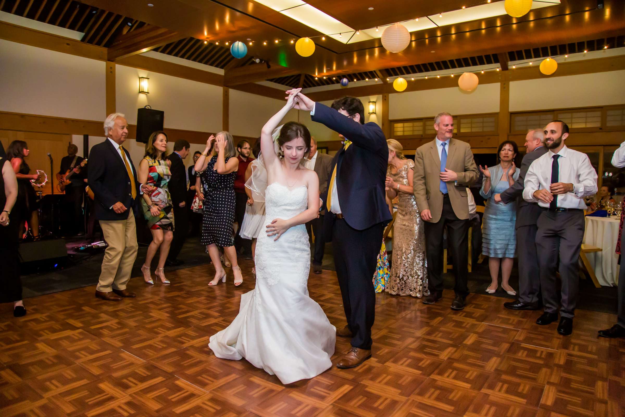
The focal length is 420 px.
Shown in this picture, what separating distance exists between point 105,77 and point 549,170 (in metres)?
8.77

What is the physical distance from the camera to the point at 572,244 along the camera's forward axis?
123 inches

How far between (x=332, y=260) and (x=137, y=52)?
19.4 ft

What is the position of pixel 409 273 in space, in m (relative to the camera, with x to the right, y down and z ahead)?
(0.95, 0.63, 4.10)

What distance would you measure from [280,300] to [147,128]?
690 cm

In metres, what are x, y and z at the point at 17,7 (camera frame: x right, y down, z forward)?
(-5.28, -3.59, 7.52)

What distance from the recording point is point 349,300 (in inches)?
106

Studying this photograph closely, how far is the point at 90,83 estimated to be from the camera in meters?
8.70

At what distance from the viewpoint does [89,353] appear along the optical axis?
2.68m

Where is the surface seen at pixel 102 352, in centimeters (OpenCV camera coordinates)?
(-135, 92, 270)

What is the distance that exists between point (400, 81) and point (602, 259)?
578 cm

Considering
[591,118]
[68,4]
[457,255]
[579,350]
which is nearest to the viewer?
[579,350]

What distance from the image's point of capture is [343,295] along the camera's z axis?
2.73m

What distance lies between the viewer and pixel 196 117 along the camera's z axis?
432 inches

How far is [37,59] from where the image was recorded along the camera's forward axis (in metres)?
7.88

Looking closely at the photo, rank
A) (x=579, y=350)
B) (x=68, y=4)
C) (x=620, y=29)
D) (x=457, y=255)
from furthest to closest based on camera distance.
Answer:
(x=68, y=4) → (x=620, y=29) → (x=457, y=255) → (x=579, y=350)

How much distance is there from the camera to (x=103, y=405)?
2.05m

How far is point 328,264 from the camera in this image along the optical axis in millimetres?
5633

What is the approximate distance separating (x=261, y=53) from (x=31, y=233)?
5029mm

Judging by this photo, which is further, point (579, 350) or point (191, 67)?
point (191, 67)

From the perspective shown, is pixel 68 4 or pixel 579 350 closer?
pixel 579 350

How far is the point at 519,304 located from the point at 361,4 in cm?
443

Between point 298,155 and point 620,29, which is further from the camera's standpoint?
point 620,29
